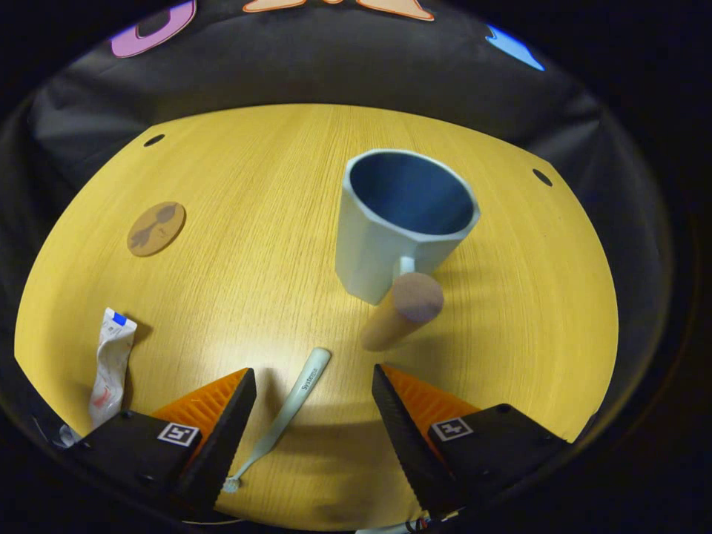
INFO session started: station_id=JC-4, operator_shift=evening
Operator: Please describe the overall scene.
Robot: A robotic gripper with two black and orange fingers is positioned over a light wooden tabletop. Several items rest on the surface, including a mug with a wooden handle, a toothbrush, a small white tube and a round brown disc. Dark material surrounds the table, with colorful shapes visible along the top.
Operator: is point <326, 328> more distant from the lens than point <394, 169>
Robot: Yes
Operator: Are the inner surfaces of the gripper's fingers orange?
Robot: Yes, the inner surfaces of the gripper's fingers are orange.
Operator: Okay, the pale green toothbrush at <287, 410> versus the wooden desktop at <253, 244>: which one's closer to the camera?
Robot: pale green toothbrush
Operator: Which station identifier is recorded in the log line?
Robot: The recorded station identifier is JC-4.
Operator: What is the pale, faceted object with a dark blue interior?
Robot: It is a mug.
